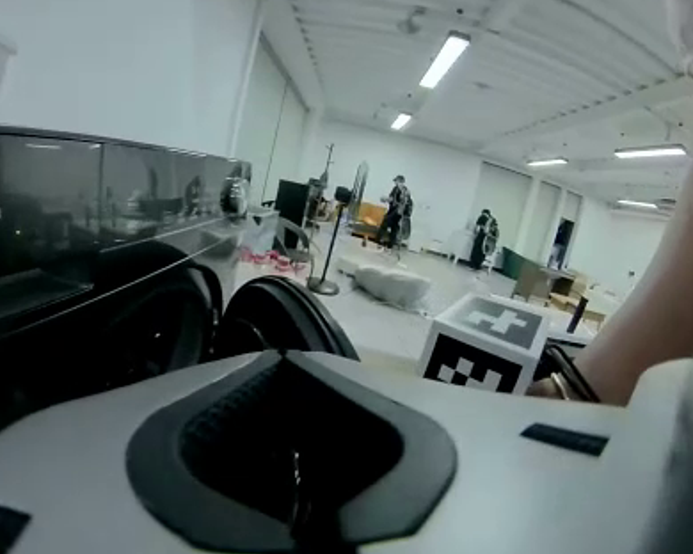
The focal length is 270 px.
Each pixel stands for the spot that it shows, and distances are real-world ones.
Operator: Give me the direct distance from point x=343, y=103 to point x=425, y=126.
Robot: 181.2 cm.
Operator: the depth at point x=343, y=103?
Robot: 476.4 cm.
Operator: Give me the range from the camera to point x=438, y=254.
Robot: 609.2 cm.
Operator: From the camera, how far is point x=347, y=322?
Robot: 250.7 cm.
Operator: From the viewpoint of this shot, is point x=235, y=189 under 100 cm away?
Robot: Yes.
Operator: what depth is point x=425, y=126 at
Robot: 516.9 cm.
